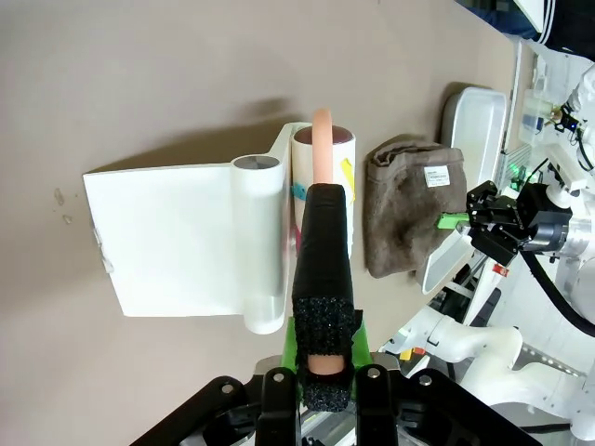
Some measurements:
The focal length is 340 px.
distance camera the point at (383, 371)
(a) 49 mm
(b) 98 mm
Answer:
(b)
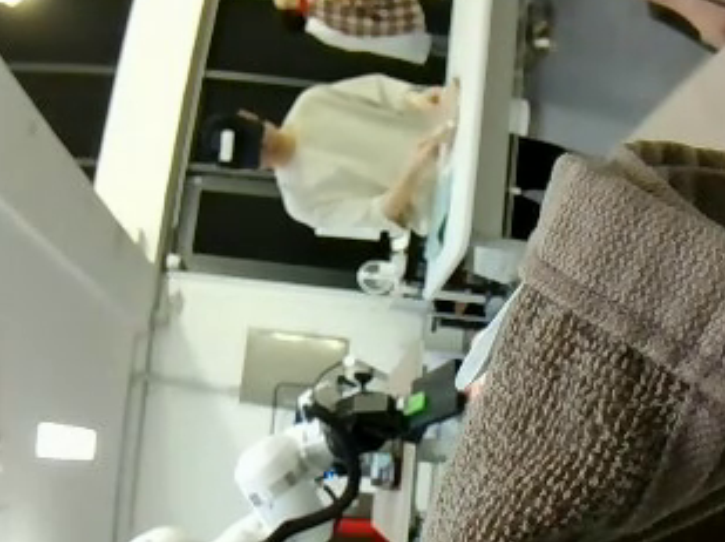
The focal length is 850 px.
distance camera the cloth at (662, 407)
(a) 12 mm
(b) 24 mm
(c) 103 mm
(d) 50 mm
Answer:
(c)
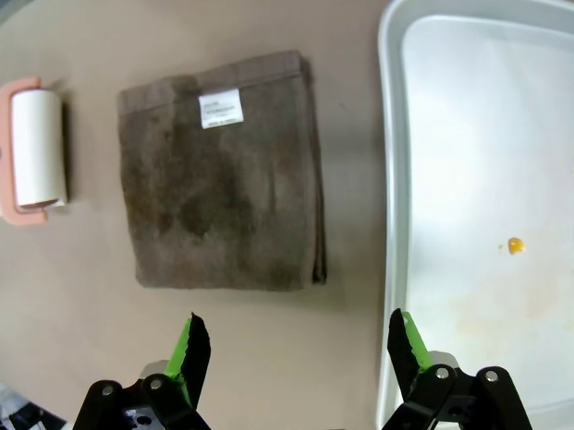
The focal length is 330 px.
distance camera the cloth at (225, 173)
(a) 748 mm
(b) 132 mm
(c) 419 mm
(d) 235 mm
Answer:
(d)
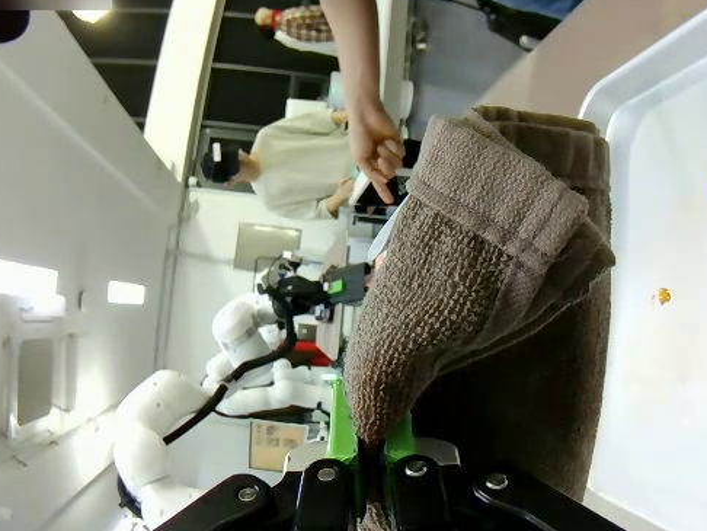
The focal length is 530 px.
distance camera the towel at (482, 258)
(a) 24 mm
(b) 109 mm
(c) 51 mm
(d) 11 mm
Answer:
(b)
